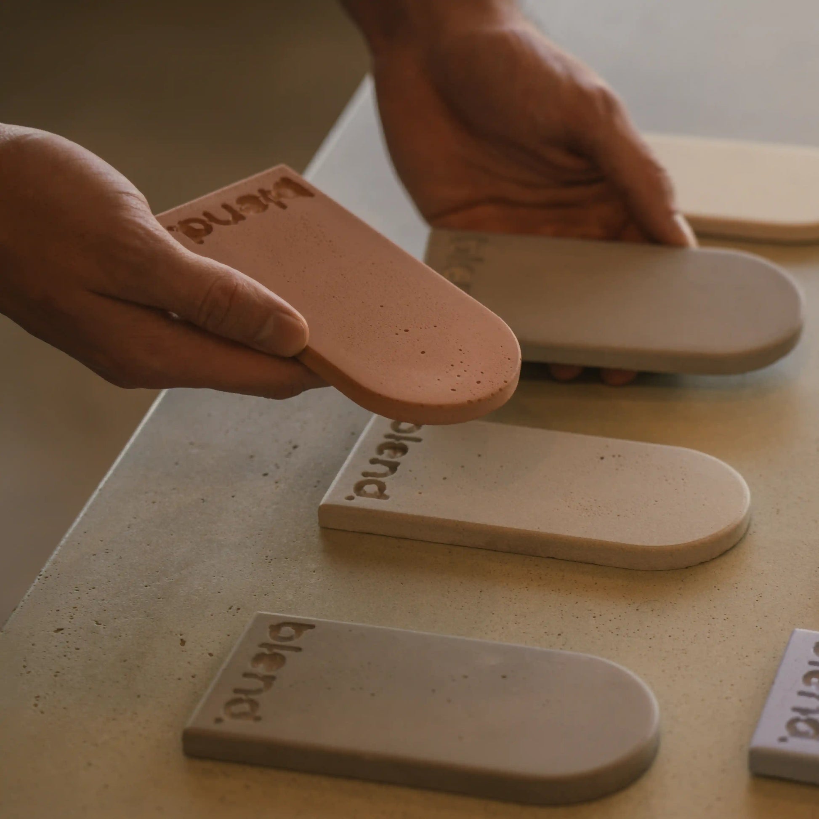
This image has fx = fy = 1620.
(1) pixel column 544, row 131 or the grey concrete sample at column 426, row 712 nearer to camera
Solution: Measured from the camera, the closer of pixel column 544, row 131 and the grey concrete sample at column 426, row 712 is the grey concrete sample at column 426, row 712.
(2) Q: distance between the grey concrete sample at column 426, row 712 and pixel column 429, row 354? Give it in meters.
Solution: The distance separating the grey concrete sample at column 426, row 712 and pixel column 429, row 354 is roughly 0.136 metres.
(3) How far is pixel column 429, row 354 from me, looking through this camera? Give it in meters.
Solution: By my estimate, pixel column 429, row 354 is 0.601 metres from the camera.
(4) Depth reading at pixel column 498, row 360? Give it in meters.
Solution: The picture puts pixel column 498, row 360 at a depth of 0.599 metres.
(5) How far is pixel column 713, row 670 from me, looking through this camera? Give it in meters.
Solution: Pixel column 713, row 670 lies at roughly 0.572 metres from the camera.
